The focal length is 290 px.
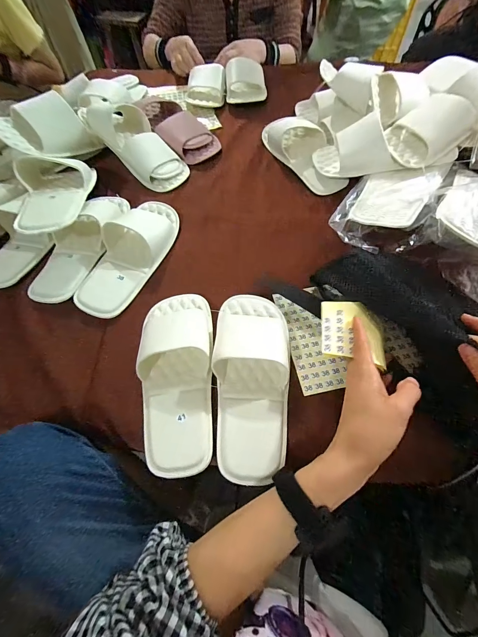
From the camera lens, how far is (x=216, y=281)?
0.495 m

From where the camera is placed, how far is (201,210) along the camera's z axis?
1.769 ft

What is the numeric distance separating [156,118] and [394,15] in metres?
1.917

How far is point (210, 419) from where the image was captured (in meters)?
0.349

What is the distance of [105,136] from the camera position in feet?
1.836

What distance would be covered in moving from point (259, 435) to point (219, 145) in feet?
1.942

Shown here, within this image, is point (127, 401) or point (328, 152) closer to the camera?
point (127, 401)

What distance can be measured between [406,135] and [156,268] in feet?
1.609

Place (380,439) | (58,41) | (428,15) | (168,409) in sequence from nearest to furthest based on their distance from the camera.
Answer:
1. (380,439)
2. (168,409)
3. (428,15)
4. (58,41)

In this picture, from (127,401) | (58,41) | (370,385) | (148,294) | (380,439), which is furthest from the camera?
(58,41)

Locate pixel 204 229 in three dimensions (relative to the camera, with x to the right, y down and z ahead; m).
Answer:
(-0.063, -0.161, 0.518)

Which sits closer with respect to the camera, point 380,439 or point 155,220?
point 380,439

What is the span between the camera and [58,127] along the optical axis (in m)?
0.534

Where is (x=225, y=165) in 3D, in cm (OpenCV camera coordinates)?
(-2.8, -32.5, 61.0)

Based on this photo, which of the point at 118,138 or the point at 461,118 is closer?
the point at 461,118

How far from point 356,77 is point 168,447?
0.715 m

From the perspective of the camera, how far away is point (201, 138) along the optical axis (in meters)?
0.607

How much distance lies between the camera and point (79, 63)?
3.959ft

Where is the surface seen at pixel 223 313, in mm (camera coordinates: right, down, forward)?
(-22, -6, 409)

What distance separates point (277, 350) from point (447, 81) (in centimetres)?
58.1

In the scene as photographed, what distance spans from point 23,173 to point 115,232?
183mm

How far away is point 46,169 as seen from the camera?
0.580 m

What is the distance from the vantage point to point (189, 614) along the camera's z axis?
220mm
